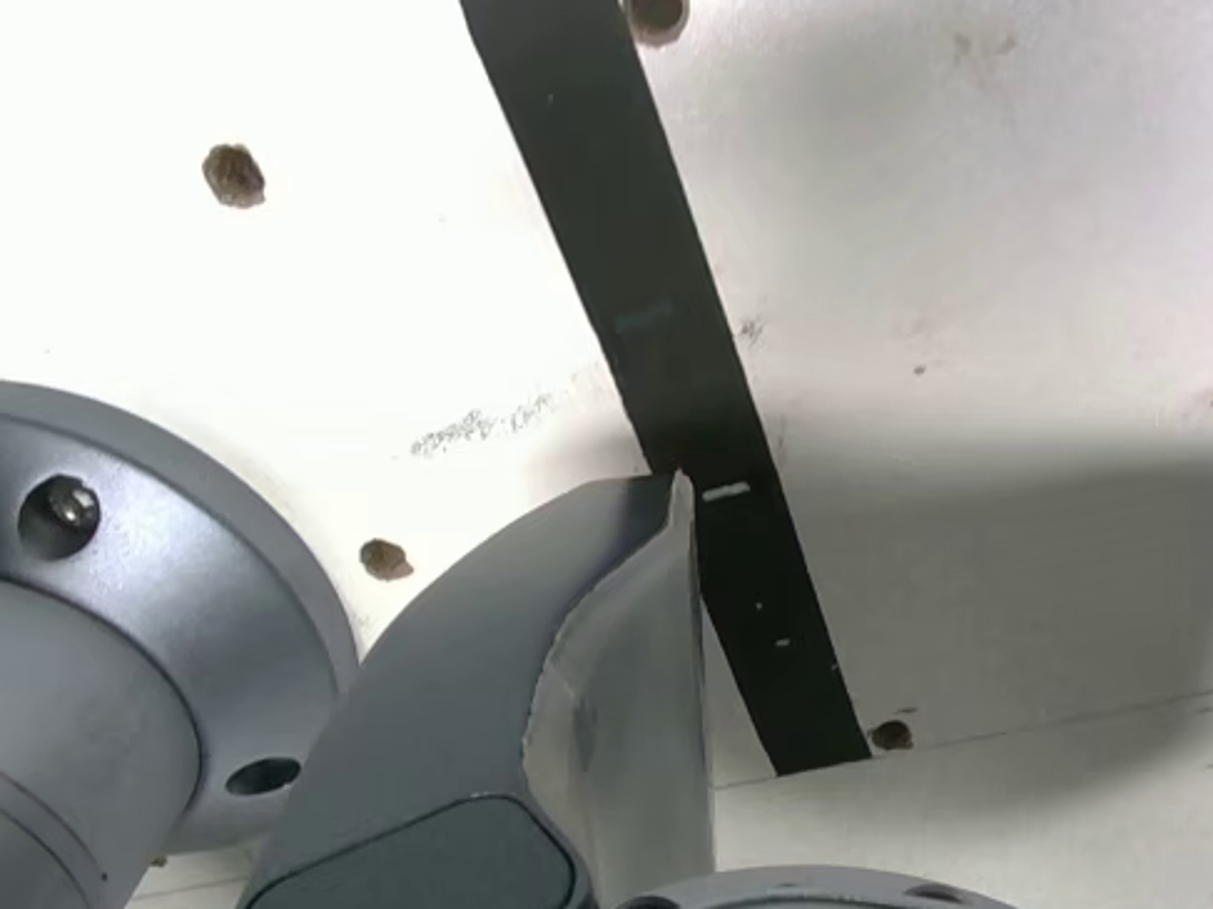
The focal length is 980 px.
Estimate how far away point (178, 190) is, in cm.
13.9
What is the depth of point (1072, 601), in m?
0.17
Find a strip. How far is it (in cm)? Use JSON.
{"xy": [551, 36], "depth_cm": 12.6}
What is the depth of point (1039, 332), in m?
0.15
